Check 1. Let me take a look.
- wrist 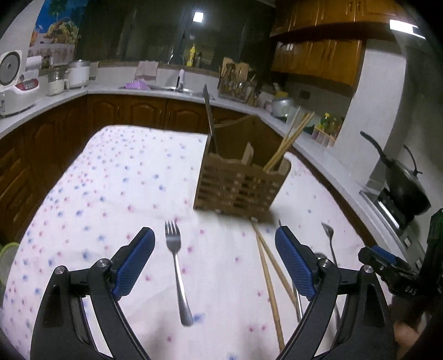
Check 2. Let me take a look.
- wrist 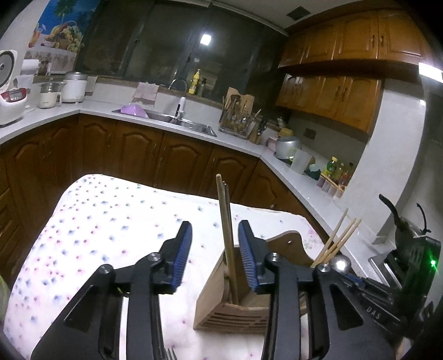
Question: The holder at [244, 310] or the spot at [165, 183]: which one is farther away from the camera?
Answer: The spot at [165, 183]

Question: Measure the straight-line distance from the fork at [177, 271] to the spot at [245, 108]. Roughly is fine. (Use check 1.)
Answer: 55 in

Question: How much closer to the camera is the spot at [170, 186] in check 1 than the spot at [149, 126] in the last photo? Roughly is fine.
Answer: 27 in

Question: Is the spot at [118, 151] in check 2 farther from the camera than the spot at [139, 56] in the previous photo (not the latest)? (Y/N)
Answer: N

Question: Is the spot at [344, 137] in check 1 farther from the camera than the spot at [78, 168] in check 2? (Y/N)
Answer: N

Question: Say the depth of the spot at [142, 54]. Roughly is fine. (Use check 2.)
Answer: 52 in

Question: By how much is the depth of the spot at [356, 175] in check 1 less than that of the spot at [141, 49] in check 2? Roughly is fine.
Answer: 24 in

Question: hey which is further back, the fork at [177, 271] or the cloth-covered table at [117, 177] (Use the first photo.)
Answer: The cloth-covered table

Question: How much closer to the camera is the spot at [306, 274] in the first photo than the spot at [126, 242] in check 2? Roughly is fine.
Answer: 9 in

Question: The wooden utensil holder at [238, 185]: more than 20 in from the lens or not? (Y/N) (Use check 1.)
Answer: N

